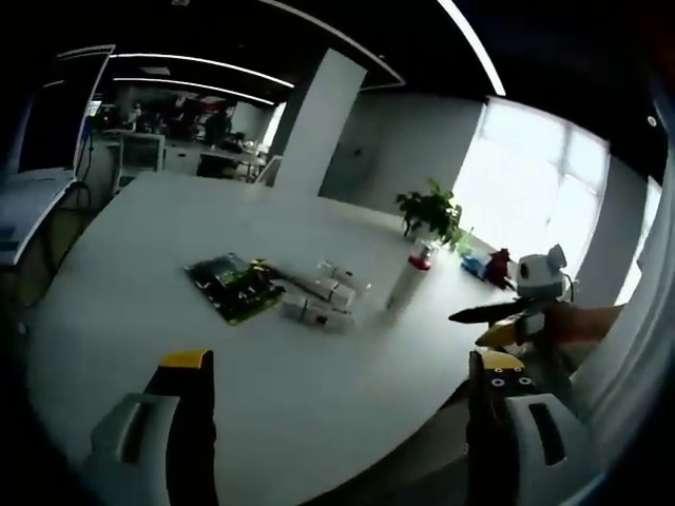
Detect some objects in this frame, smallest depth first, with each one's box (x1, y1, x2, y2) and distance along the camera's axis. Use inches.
1. white bottle: [386, 241, 435, 311]; 14.9 in
2. red object: [484, 249, 513, 289]; 40.3 in
3. green potted plant: [396, 178, 462, 244]; 40.5 in

